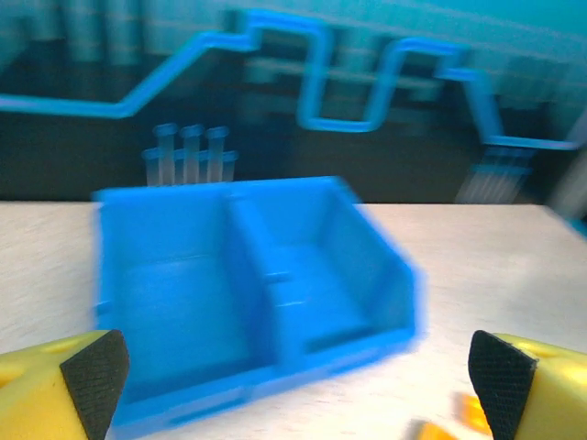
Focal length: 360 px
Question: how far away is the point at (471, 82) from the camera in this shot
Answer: 59.6 centimetres

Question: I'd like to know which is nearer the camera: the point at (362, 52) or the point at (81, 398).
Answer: the point at (81, 398)

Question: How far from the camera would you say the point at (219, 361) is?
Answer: 37.3 centimetres

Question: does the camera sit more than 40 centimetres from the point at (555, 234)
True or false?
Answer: true

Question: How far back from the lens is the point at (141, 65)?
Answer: 46.5 centimetres

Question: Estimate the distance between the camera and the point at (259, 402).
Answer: 35.0 centimetres

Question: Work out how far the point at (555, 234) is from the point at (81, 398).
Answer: 88.2 centimetres

